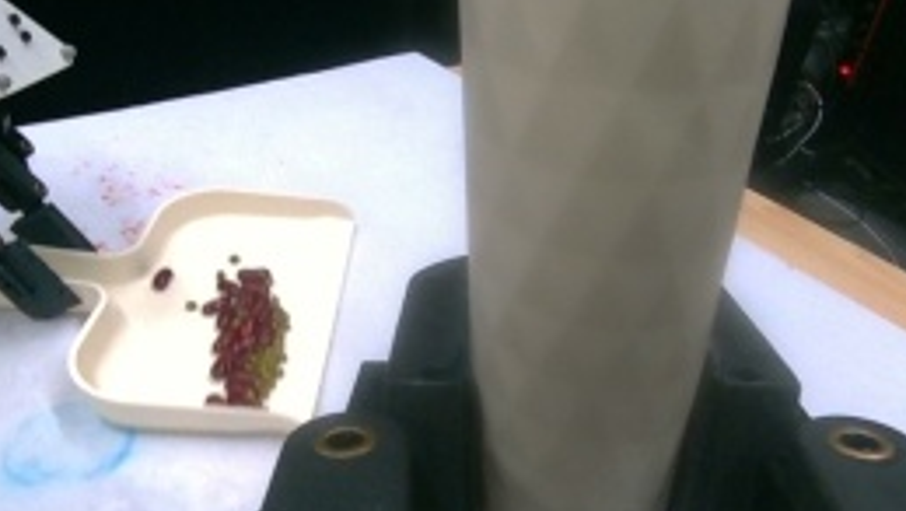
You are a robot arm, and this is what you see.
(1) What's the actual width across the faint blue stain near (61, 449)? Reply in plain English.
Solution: For the faint blue stain near (61, 449), the width is 0.048 m.
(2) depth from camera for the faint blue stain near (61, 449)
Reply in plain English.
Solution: Looking through the camera, the faint blue stain near (61, 449) is about 0.303 m away.
